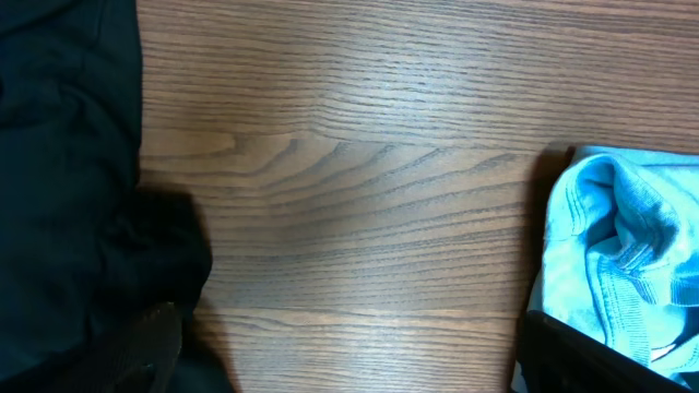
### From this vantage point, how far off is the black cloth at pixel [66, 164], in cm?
~19.9 cm.

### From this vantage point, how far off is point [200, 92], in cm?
~21.8 cm.

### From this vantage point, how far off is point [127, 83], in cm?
~20.8 cm.

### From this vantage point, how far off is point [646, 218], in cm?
~21.9 cm.

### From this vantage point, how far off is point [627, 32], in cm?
~22.8 cm.

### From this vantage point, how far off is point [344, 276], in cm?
~25.3 cm.

